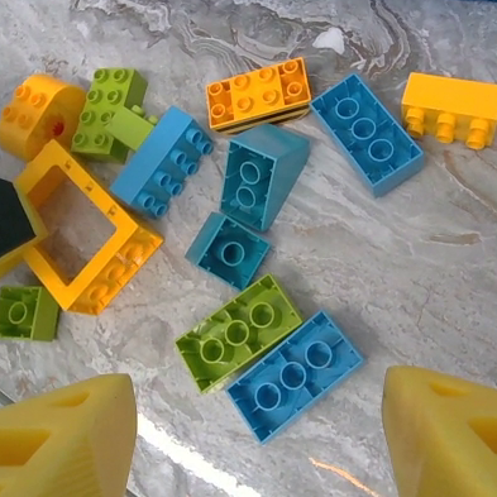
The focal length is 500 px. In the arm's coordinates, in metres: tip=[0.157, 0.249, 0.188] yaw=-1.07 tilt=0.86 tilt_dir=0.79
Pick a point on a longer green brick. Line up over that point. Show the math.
Longer green brick: at (253, 323)
Where the gripper would land: (368, 396)
Offset right in the image: about -0.052 m
Offset up in the image: about 0.036 m
Image right, in the arm's axes = (cos(yaw), sin(yaw)) = (cos(-1.07), sin(-1.07)) = (0.480, -0.877)
Image up, in the arm's axes = (-sin(yaw), cos(yaw)) = (0.877, 0.480)
Move = offset right * image right + offset up * image up = -0.052 * (0.480, -0.877) + 0.036 * (0.877, 0.480) = (0.007, 0.063) m
Goal = tip + move = (0.157, 0.249) + (0.007, 0.063) = (0.164, 0.312) m
Distance to move = sqrt(0.007^2 + 0.063^2) = 0.063 m
Already lined up (within 0.02 m)? 0.063 >= 0.02, so no
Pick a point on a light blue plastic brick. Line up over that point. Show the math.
Light blue plastic brick: at (315, 358)
Where the gripper would land: (368, 396)
Offset right in the image: about -0.022 m
Offset up in the image: about 0.018 m
Image right, in the arm's axes = (cos(yaw), sin(yaw)) = (cos(-1.07), sin(-1.07)) = (0.480, -0.877)
Image up, in the arm's axes = (-sin(yaw), cos(yaw)) = (0.877, 0.480)
Move = offset right * image right + offset up * image up = -0.022 * (0.480, -0.877) + 0.018 * (0.877, 0.480) = (0.005, 0.028) m
Goal = tip + move = (0.157, 0.249) + (0.005, 0.028) = (0.162, 0.277) m
Distance to move = sqrt(0.005^2 + 0.028^2) = 0.028 m
Already lined up (within 0.02 m)? 0.028 >= 0.02, so no
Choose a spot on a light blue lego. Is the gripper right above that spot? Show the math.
Light blue lego: at (154, 175)
Where the gripper would land: (368, 396)
Offset right in the image: about -0.107 m
Offset up in the image: about 0.123 m
Image right, in the arm's axes = (cos(yaw), sin(yaw)) = (cos(-1.07), sin(-1.07)) = (0.480, -0.877)
Image up, in the arm's axes = (-sin(yaw), cos(yaw)) = (0.877, 0.480)
Move = offset right * image right + offset up * image up = -0.107 * (0.480, -0.877) + 0.123 * (0.877, 0.480) = (0.057, 0.153) m
Goal = tip + move = (0.157, 0.249) + (0.057, 0.153) = (0.214, 0.402) m
Distance to move = sqrt(0.057^2 + 0.153^2) = 0.163 m
Lined up (within 0.02 m)? 0.163 >= 0.02, so no
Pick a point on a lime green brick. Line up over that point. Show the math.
Lime green brick: at (28, 310)
Where the gripper would land: (368, 396)
Offset right in the image: about -0.196 m
Offset up in the image: about 0.052 m
Image right, in the arm's axes = (cos(yaw), sin(yaw)) = (cos(-1.07), sin(-1.07)) = (0.480, -0.877)
Image up, in the arm's axes = (-sin(yaw), cos(yaw)) = (0.877, 0.480)
Move = offset right * image right + offset up * image up = -0.196 * (0.480, -0.877) + 0.052 * (0.877, 0.480) = (-0.048, 0.197) m
Goal = tip + move = (0.157, 0.249) + (-0.048, 0.197) = (0.109, 0.446) m
Distance to move = sqrt((-0.048)^2 + 0.197^2) = 0.203 m
Already lined up (within 0.02 m)? 0.203 >= 0.02, so no
